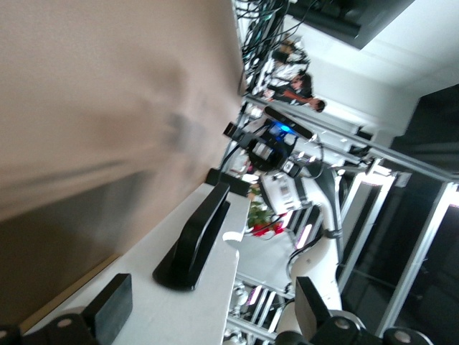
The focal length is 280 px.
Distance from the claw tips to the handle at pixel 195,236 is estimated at 5.0 cm.
